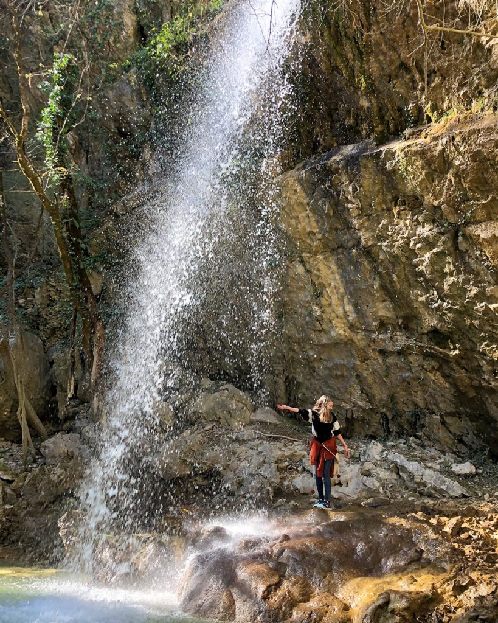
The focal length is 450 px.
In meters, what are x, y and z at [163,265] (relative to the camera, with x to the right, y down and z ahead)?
(-1.88, -1.01, 9.83)

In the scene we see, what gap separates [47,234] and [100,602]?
9.44 m

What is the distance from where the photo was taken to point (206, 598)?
4.03 metres

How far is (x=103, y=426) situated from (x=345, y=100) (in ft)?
23.9

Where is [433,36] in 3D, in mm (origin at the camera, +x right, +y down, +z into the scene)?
(2426, -3603, 5891)

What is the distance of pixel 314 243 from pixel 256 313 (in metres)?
2.09

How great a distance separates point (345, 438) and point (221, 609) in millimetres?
4725

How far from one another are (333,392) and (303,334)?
3.98 ft

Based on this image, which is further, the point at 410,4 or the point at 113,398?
the point at 113,398

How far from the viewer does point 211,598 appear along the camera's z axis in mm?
4016

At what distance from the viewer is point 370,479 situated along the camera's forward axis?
257 inches

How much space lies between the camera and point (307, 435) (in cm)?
830

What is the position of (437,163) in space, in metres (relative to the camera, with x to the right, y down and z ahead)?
(2.46, -1.92, 5.86)

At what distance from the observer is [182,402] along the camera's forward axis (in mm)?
8898

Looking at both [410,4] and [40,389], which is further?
[40,389]

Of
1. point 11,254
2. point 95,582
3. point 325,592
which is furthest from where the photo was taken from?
point 11,254

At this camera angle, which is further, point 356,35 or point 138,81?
point 138,81

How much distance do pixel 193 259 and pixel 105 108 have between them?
5.41 m

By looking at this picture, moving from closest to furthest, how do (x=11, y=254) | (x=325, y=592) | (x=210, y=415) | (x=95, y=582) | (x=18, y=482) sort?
(x=325, y=592) → (x=95, y=582) → (x=18, y=482) → (x=210, y=415) → (x=11, y=254)

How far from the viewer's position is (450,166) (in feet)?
18.8

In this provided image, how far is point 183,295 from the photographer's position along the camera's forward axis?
31.4 ft

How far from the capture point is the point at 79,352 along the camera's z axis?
9922 millimetres

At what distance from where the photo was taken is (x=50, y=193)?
1145cm
